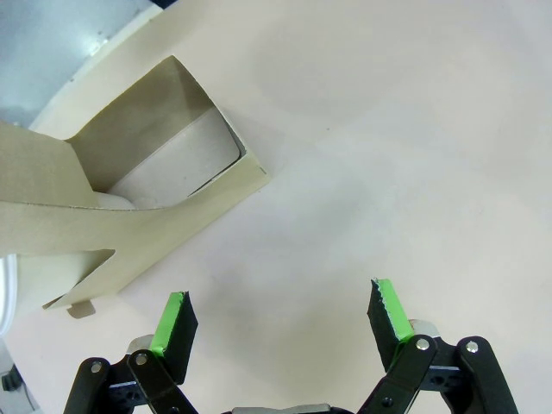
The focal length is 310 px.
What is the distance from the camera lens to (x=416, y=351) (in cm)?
8.7

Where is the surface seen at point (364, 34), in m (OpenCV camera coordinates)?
(0.080, -0.161, 0.245)

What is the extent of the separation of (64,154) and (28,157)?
0.144ft

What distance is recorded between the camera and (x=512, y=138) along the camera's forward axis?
219mm

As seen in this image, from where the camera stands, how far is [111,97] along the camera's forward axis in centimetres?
27.6

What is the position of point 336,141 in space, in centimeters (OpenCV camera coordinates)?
(4.8, -5.6, 24.1)

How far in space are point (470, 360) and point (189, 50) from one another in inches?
12.35

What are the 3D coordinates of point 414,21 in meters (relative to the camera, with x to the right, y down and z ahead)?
(0.132, -0.182, 0.240)

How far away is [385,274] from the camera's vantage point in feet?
0.748

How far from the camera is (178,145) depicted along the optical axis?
0.851 ft

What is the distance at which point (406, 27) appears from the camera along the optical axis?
9.46 inches

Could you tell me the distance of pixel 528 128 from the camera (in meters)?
0.217

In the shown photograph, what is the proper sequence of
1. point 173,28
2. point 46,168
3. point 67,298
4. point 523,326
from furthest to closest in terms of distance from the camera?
point 173,28 > point 523,326 > point 67,298 > point 46,168

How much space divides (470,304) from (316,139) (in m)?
0.187

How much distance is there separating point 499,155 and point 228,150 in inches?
9.27

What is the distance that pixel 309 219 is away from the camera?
23.9 centimetres

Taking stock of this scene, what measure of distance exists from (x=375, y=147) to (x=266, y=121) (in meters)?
0.091

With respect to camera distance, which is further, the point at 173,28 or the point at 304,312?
the point at 173,28

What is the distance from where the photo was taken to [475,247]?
219mm

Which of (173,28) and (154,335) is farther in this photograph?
(173,28)

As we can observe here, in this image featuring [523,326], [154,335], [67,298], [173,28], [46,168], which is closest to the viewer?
[154,335]
